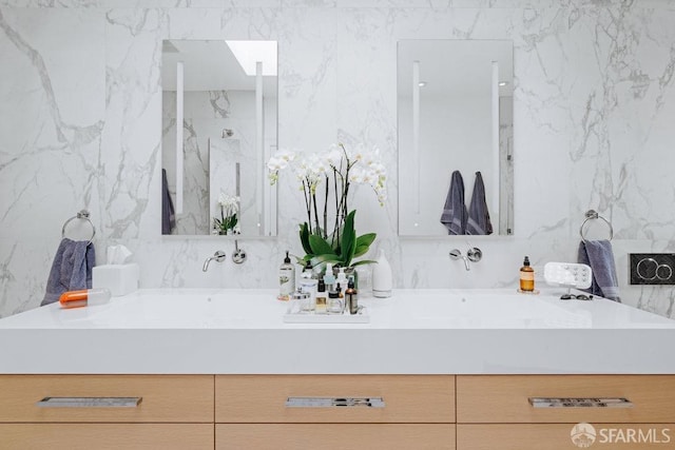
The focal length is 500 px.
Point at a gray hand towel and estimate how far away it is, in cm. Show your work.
Position in the image: (70, 269)
Opposite edges: (43, 305), (88, 241)
Size in the image = √((88 - 43)² + (305 - 241)²) = 78 px
Physical size ≈ 31.5 cm
Distance from the camera = focal length × physical size / size in the image = 500 × 31.5 / 78 = 201.9 cm
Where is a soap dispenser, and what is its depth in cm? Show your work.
Position in the image: (286, 278)
Opposite edges: (285, 299), (287, 250)
Size in the image = √((287 - 285)² + (299 - 250)²) = 49 px
Physical size ≈ 19.5 cm
Distance from the camera = focal length × physical size / size in the image = 500 × 19.5 / 49 = 199.0 cm
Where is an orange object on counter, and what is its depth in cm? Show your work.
Position in the image: (84, 297)
Opposite edges: (59, 300), (110, 294)
Size in the image = √((110 - 59)² + (300 - 294)²) = 51 px
Physical size ≈ 18.2 cm
Distance from the camera = focal length × physical size / size in the image = 500 × 18.2 / 51 = 178.4 cm
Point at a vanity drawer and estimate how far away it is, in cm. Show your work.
Position in the image: (338, 390)
Opposite edges: (215, 398), (454, 398)
Size in the image = 454 - 215 = 239 px
Physical size ≈ 70.1 cm
Distance from the camera = focal length × physical size / size in the image = 500 × 70.1 / 239 = 146.7 cm
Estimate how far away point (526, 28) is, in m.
2.114
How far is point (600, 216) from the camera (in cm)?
211.3
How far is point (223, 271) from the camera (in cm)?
212.6
